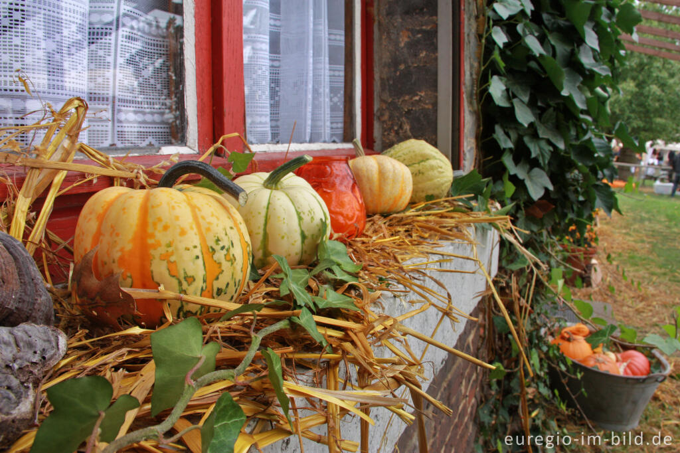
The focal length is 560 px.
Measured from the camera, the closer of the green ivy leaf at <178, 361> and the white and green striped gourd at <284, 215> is the green ivy leaf.
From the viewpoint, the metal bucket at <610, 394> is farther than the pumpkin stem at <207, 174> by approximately 138 centimeters.
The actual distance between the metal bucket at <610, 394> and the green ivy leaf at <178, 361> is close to 197 centimeters.
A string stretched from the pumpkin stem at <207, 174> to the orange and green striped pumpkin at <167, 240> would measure 9 centimeters.
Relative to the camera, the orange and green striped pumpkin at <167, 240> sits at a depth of 57 centimeters.
